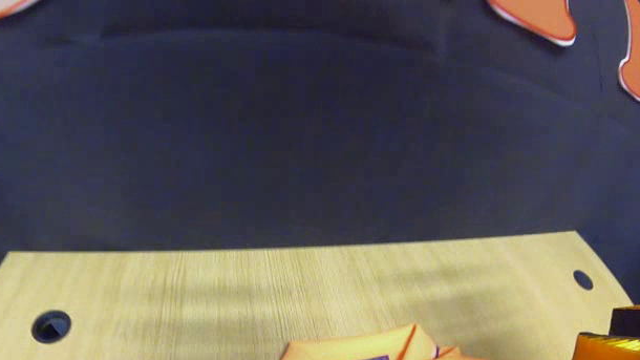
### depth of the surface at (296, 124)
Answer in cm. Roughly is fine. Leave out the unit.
33

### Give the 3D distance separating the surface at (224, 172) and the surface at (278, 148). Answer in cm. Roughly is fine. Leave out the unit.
6

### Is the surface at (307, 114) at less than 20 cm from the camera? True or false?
false

